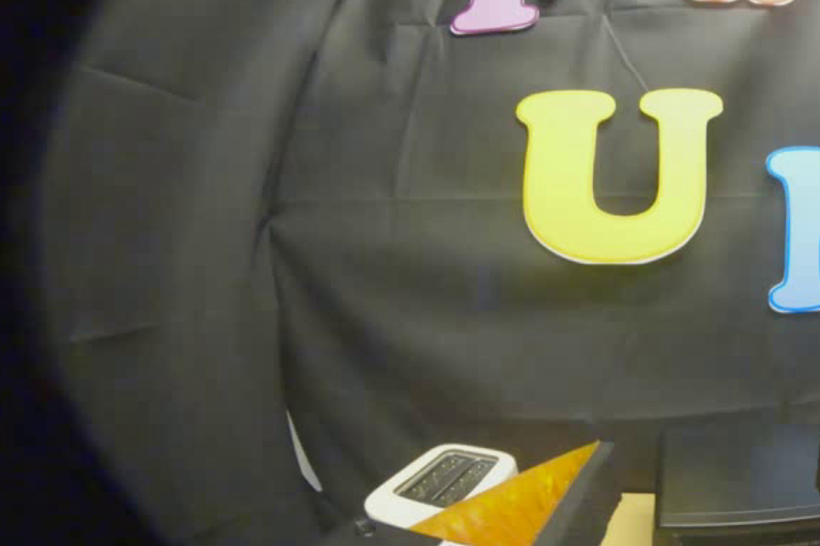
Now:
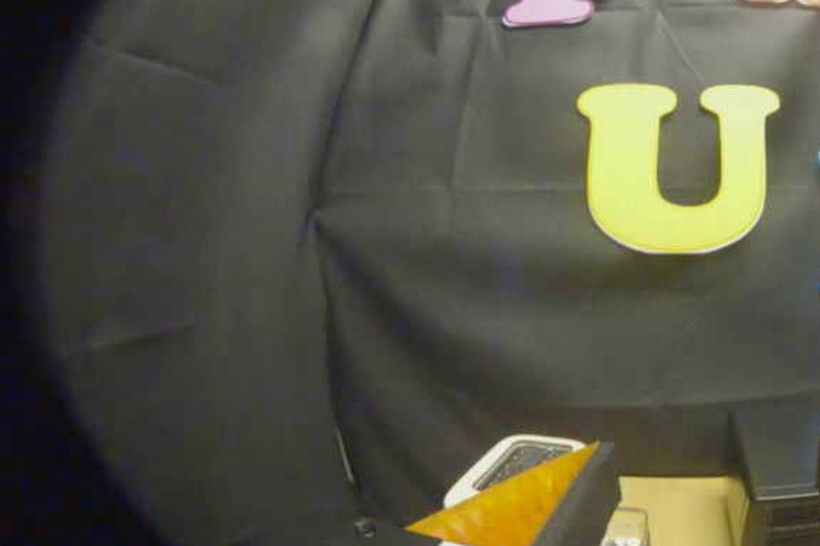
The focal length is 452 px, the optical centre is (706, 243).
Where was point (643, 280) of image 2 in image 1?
[582, 291]
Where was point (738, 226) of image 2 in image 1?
[676, 235]
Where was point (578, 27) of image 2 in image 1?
[523, 33]
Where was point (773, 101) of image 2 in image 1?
[717, 105]
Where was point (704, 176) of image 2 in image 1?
[641, 184]
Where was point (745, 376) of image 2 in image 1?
[686, 392]
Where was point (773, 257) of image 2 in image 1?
[719, 268]
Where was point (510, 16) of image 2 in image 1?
[457, 24]
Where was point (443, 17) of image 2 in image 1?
[394, 27]
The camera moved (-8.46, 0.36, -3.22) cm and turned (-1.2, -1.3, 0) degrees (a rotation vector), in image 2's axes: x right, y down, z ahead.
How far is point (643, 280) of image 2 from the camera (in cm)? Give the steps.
In image 1: (582, 291)
Lens distortion: too large to triangulate
Estimated depth ≈ 74.0 cm
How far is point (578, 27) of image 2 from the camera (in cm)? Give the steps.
In image 1: (523, 33)
Lens distortion: too large to triangulate
Estimated depth ≈ 74.2 cm
